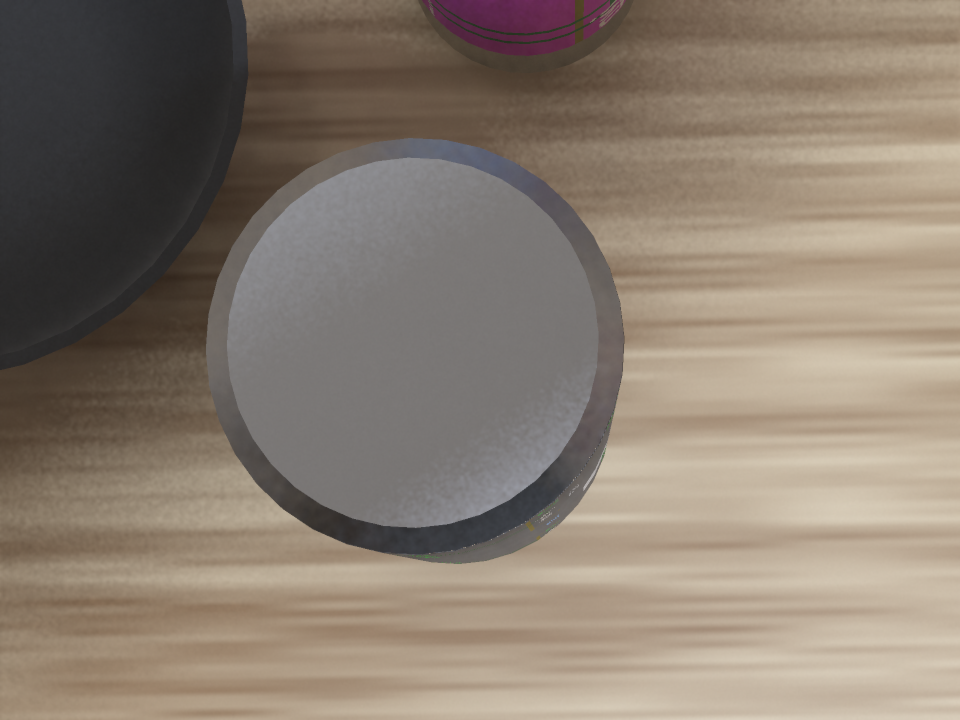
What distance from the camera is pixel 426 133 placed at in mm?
449

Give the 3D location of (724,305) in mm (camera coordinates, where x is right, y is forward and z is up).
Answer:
(52, 441, 12)

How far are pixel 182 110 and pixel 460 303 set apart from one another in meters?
0.140

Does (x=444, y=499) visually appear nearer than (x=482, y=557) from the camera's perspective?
Yes

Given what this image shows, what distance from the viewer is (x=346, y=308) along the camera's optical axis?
1.055 feet

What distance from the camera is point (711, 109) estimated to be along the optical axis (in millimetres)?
446

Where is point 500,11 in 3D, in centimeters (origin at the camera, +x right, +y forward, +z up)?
(0.4, 40.2, 6.8)

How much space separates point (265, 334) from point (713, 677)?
15.5 centimetres

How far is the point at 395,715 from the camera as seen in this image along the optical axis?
43.5cm

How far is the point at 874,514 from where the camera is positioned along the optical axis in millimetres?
435

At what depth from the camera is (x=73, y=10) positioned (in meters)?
0.451

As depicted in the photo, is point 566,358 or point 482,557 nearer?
point 566,358

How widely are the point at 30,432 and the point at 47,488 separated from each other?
13 mm

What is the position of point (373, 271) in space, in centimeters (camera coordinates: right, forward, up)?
(-1.7, 32.2, 1.4)

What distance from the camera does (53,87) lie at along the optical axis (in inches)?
17.69

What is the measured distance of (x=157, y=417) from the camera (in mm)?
444

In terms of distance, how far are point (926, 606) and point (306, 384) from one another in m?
0.171

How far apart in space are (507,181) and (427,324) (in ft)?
0.084

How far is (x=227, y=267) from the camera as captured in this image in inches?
12.85

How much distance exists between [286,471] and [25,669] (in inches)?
5.76
